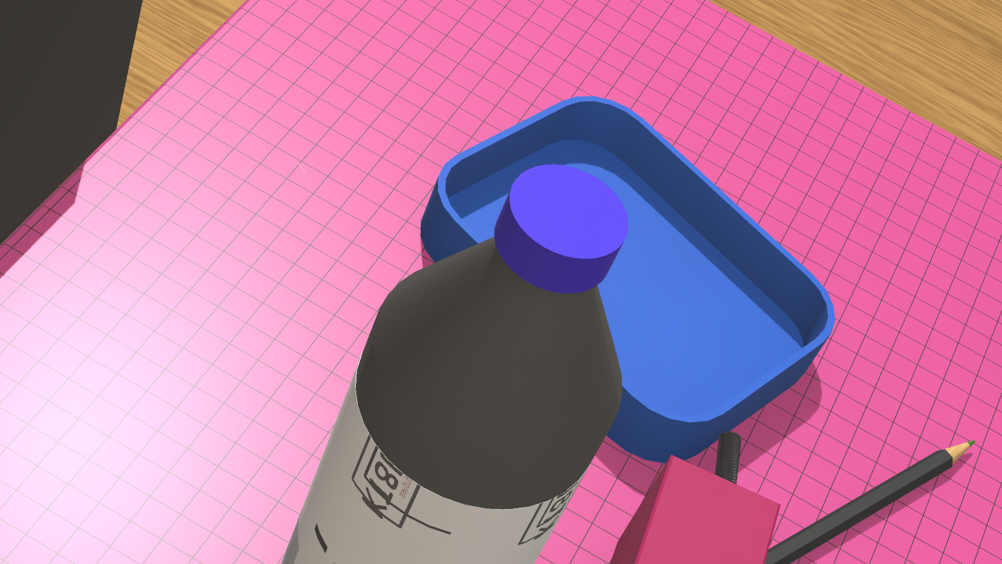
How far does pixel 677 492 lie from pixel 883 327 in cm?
18.6

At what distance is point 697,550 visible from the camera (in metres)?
0.589

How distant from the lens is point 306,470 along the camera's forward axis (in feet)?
2.073

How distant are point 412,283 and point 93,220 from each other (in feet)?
0.692

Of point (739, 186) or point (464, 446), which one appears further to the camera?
point (739, 186)

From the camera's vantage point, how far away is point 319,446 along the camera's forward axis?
2.098 ft

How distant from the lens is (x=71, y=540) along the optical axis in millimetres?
590

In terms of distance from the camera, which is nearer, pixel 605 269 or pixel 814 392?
pixel 605 269

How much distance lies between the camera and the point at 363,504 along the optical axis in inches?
20.31

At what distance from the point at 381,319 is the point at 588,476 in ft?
0.607

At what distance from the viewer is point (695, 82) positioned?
81.7 cm

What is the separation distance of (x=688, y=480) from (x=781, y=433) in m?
0.107

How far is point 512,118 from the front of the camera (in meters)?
0.769

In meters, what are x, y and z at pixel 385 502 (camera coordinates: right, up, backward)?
(-0.030, -0.058, -0.508)

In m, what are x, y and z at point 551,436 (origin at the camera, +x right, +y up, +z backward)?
(0.013, -0.039, -0.485)

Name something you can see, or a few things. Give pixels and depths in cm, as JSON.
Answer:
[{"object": "bottle", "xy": [477, 392], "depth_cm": 47.7}]

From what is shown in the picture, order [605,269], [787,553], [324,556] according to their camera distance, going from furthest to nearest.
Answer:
[787,553], [324,556], [605,269]

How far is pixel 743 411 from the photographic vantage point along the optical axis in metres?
0.688
